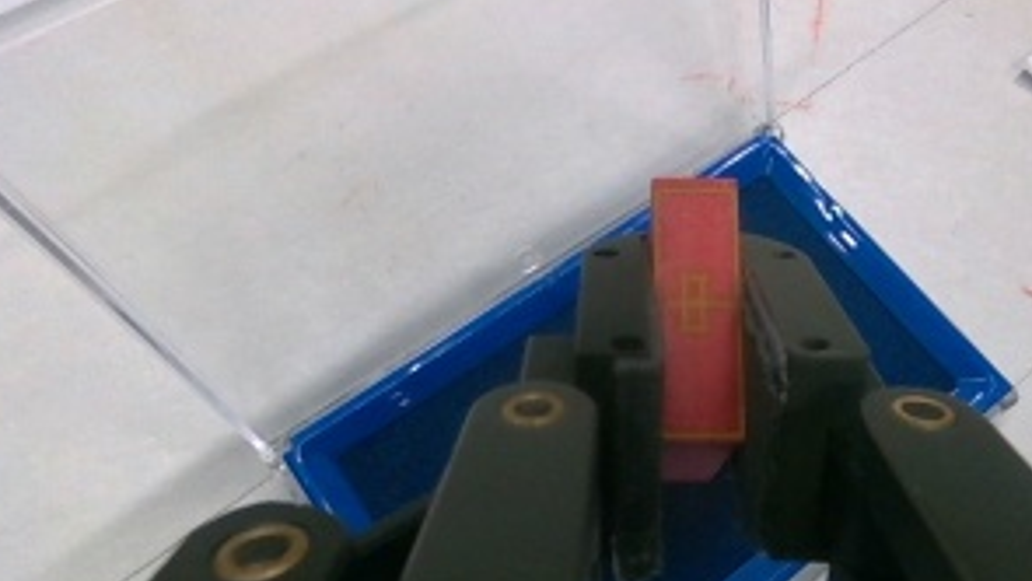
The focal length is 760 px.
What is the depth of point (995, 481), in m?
0.069
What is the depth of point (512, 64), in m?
0.206
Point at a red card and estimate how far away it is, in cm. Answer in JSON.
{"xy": [697, 309], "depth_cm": 10.5}
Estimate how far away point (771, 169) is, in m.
0.181
